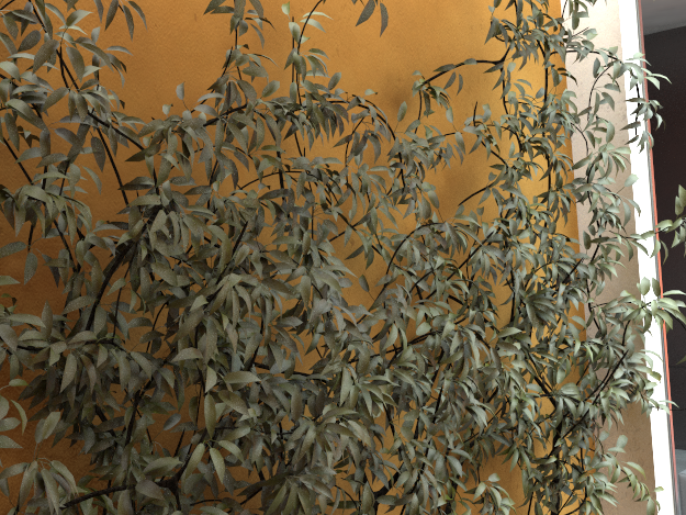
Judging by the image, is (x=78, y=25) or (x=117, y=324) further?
(x=78, y=25)

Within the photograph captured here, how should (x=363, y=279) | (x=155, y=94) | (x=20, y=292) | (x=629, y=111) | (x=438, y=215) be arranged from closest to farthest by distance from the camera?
(x=20, y=292), (x=155, y=94), (x=363, y=279), (x=438, y=215), (x=629, y=111)

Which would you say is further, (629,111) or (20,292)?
(629,111)

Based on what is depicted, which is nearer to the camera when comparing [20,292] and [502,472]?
[20,292]

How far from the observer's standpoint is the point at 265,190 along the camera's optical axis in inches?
107

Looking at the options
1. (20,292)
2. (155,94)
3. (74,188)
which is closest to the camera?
(74,188)

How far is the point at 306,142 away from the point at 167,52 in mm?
500

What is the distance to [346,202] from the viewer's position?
9.60 ft

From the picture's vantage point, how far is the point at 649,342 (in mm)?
3562

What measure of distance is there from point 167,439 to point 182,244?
0.52 meters

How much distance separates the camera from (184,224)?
2.18m

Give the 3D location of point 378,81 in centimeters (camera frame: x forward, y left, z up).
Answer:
(304, -11, 55)

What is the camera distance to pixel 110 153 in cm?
227

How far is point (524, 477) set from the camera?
3122 millimetres

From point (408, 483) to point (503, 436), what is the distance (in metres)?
0.79

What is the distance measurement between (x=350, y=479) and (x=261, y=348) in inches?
16.0

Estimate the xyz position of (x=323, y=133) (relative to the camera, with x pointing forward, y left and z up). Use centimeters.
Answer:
(288, 6, 37)

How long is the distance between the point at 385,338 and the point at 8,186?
0.98 meters

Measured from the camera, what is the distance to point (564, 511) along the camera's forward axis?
141 inches

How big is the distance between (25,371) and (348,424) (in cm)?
76

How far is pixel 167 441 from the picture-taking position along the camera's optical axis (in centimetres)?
249

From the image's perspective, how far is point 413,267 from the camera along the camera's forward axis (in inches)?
112

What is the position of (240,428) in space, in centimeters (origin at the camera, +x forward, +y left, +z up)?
(203, 21, -36)
